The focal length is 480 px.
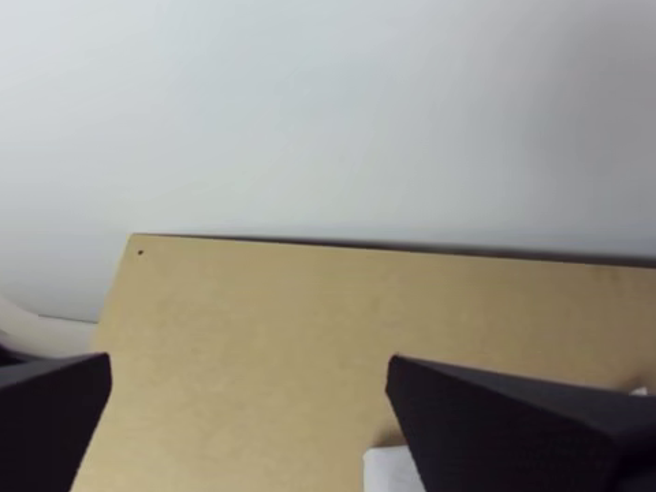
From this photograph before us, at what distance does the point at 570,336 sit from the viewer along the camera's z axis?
466mm

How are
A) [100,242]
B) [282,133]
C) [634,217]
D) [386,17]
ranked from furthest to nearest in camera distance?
1. [100,242]
2. [634,217]
3. [282,133]
4. [386,17]

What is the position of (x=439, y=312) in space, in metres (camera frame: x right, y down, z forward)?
(0.120, 0.070, 0.491)

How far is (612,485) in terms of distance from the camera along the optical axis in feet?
0.142

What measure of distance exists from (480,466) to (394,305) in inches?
16.84

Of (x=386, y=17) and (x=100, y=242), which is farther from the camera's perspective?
(x=100, y=242)

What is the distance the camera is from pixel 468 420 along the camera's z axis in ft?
0.256

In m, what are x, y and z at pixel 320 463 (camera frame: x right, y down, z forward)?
(-0.001, 0.203, 0.409)

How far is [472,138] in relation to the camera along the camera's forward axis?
410mm

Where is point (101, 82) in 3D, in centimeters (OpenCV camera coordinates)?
(-20.2, -15.2, 37.7)

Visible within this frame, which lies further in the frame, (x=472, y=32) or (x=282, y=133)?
(x=282, y=133)

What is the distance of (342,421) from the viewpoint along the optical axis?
16.98 inches

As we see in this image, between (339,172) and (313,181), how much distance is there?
29mm

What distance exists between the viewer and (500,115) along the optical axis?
1.262ft

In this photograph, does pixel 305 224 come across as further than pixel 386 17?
Yes

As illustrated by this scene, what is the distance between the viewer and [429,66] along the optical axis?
351 millimetres

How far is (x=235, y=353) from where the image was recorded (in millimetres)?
474

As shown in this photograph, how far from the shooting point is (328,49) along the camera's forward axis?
0.346 metres

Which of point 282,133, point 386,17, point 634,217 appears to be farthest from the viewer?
point 634,217

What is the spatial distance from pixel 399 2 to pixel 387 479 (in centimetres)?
38.9

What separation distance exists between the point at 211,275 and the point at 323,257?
0.129 meters

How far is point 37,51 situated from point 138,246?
279mm

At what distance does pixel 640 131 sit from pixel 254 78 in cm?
36.4
